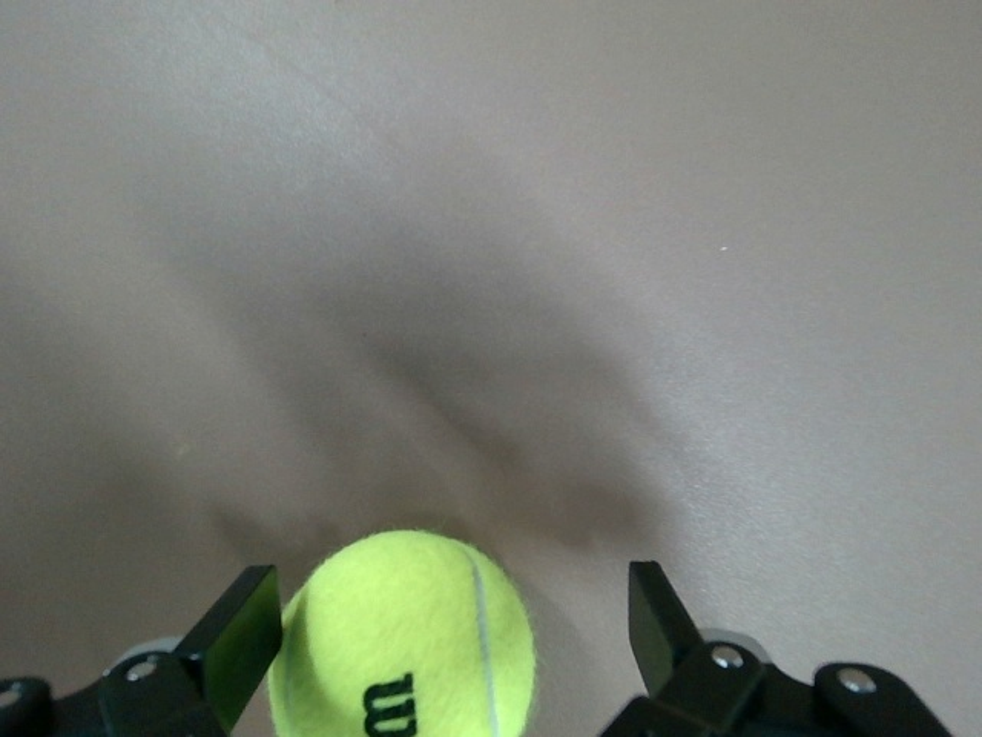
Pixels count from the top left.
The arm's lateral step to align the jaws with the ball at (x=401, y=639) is 0.01 meters left.
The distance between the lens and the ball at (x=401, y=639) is 0.13 meters.
